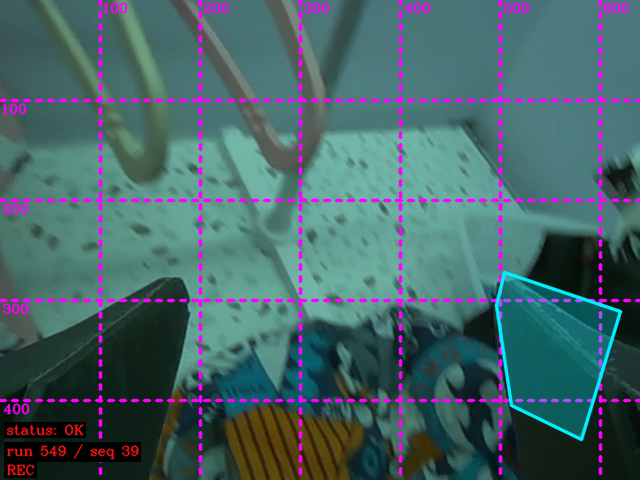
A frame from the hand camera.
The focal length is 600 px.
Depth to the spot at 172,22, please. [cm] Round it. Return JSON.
{"answer_cm": 74}

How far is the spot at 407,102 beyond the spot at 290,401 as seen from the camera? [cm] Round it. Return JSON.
{"answer_cm": 46}

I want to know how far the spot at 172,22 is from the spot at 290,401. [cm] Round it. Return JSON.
{"answer_cm": 48}

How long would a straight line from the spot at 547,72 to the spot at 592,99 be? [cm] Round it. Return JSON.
{"answer_cm": 11}

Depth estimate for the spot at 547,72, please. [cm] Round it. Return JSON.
{"answer_cm": 97}

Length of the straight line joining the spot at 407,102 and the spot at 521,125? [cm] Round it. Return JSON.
{"answer_cm": 21}

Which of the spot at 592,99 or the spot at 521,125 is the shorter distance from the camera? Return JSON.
{"answer": "spot at 592,99"}

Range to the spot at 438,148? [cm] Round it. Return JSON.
{"answer_cm": 102}

